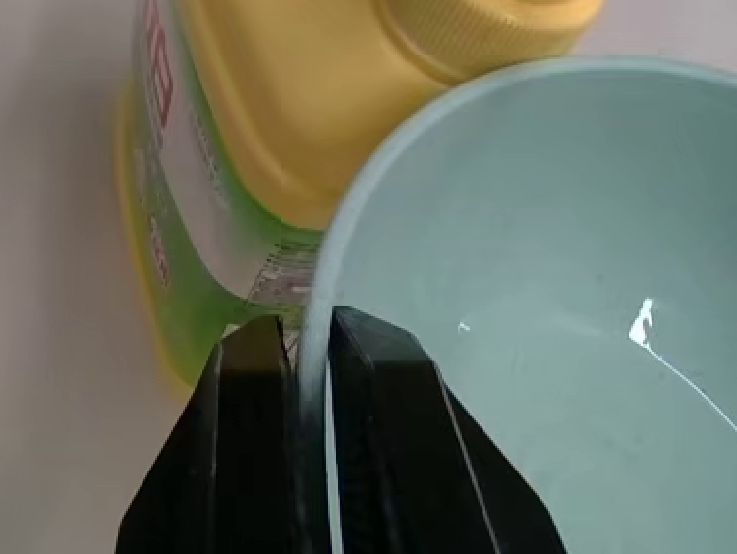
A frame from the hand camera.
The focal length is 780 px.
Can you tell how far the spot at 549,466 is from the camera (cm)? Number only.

13.8

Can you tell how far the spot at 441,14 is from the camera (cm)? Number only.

10.7

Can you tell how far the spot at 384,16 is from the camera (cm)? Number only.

11.2

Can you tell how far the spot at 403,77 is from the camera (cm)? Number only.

11.4

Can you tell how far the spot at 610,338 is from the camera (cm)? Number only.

15.1

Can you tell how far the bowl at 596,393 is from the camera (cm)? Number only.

14.7

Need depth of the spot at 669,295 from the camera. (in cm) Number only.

15.3

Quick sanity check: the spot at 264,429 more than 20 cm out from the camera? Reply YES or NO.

NO.

